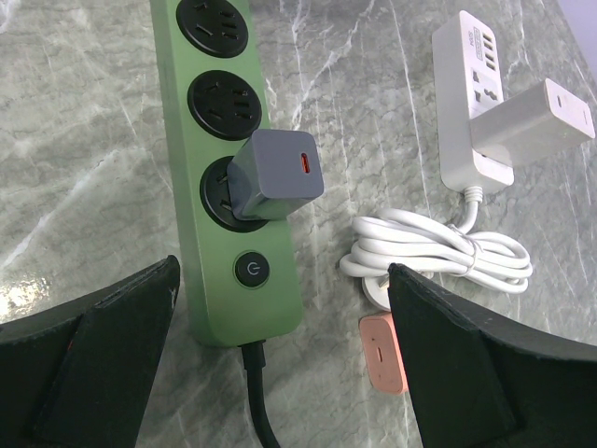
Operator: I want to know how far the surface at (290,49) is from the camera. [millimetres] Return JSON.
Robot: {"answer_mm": 245}
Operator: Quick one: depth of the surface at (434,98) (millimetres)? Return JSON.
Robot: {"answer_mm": 313}
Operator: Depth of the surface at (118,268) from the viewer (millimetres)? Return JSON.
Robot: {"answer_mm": 163}
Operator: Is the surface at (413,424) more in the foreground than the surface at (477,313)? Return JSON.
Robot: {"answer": false}
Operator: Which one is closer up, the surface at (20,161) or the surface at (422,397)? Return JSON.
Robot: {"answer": "surface at (422,397)"}
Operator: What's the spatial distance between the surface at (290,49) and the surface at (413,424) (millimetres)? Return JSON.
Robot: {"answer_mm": 252}
